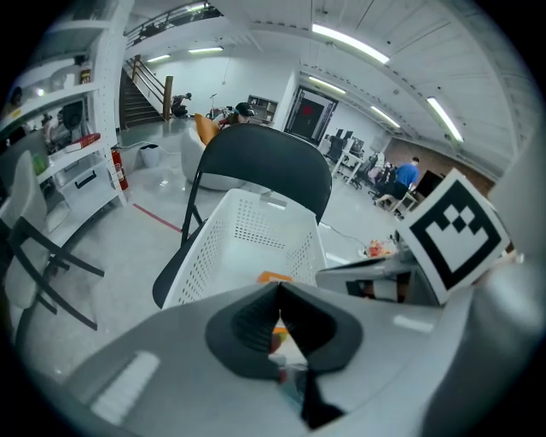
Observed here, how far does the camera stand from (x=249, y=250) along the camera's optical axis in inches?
17.85

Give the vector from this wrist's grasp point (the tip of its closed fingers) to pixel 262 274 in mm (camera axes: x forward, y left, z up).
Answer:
(229, 49, -103)

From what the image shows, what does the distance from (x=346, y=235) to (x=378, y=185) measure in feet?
10.245

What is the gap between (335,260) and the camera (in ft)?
3.621

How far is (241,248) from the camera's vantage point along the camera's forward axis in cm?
44.9

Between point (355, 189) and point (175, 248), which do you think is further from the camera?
point (355, 189)

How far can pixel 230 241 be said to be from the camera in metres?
0.447

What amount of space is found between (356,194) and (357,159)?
85.1 cm

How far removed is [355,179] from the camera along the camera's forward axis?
339.6cm

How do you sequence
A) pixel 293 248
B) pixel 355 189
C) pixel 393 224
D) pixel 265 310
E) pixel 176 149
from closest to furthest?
pixel 265 310
pixel 293 248
pixel 176 149
pixel 393 224
pixel 355 189

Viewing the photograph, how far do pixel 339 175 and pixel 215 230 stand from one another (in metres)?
4.201

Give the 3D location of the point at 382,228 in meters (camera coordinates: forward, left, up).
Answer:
(2.012, -1.972, -0.192)

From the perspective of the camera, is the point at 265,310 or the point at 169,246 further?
the point at 169,246

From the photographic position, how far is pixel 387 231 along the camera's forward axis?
1.994 meters

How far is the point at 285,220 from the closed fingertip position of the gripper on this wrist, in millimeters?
299

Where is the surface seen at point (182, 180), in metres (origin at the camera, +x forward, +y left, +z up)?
(1.238, 1.078, 0.428)

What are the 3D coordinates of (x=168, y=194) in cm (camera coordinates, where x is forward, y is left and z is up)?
(103.5, 106.7, 23.6)

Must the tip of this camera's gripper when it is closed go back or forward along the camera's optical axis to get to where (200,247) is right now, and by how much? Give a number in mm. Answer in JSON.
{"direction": "forward", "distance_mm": 105}

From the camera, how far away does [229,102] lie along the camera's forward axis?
289.7 cm

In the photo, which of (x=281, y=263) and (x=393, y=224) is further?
(x=393, y=224)

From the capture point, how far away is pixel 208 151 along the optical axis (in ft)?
1.174

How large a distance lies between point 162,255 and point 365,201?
3576 mm

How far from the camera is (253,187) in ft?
4.574

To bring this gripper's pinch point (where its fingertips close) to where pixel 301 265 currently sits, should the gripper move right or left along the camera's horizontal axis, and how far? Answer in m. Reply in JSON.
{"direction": "right", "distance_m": 0.060}

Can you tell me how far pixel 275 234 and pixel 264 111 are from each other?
399.5 cm

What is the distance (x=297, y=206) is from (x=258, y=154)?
0.666ft

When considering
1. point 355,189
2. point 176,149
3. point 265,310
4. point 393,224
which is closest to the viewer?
point 265,310
